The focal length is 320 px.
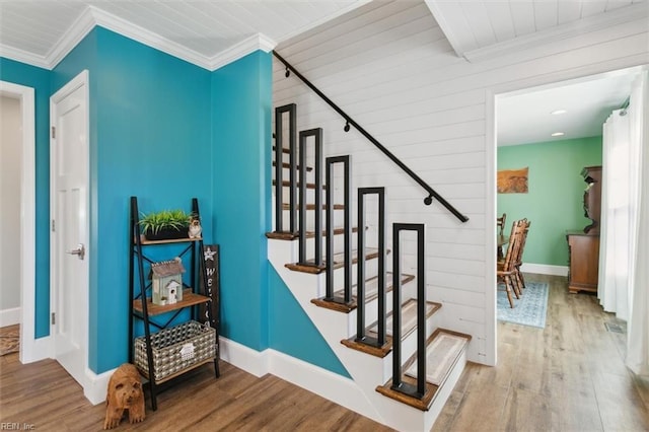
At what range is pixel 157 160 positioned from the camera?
222 cm

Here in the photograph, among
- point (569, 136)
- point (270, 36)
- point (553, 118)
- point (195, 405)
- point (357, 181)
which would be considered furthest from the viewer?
point (569, 136)

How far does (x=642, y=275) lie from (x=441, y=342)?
143cm

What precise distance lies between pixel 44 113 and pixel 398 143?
2.81 m

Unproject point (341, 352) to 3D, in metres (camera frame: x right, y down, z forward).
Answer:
(0.10, 0.82, 1.91)

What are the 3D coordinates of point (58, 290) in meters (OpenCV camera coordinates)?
(-2.04, 0.57, 2.42)

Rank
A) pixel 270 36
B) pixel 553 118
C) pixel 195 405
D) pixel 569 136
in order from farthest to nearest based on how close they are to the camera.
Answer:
pixel 569 136 → pixel 553 118 → pixel 270 36 → pixel 195 405

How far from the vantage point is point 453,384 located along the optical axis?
205cm

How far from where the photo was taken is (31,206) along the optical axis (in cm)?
240

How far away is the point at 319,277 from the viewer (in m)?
2.06

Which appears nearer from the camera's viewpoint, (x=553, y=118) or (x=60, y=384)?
(x=60, y=384)

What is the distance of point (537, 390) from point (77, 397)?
9.49 ft

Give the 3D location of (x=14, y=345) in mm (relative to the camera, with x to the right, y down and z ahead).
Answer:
(-2619, 1093, 2672)

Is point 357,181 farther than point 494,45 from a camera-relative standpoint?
Yes

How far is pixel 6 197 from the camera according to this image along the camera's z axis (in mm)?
3238

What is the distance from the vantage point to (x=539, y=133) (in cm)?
500

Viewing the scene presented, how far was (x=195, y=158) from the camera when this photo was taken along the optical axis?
245 centimetres

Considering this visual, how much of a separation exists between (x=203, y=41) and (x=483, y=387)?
120 inches

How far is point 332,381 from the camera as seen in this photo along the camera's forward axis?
1966 mm

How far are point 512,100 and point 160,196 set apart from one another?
145 inches

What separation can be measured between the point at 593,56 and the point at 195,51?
2722 mm

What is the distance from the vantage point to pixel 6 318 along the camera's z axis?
125 inches

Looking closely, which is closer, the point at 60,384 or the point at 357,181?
the point at 60,384
